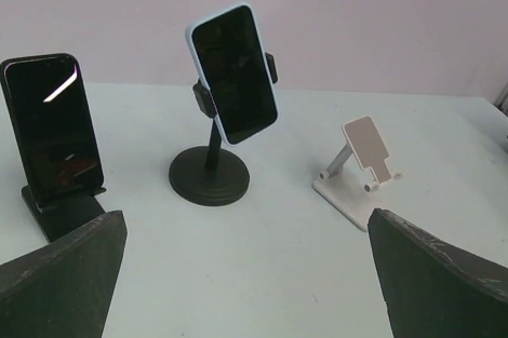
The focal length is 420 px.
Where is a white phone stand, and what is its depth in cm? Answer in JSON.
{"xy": [337, 185], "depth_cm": 63.5}
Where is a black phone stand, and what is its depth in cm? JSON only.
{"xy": [208, 175], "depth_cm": 57.8}
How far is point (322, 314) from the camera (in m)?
0.457
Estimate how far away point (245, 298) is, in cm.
45.5
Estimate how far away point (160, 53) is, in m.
0.727
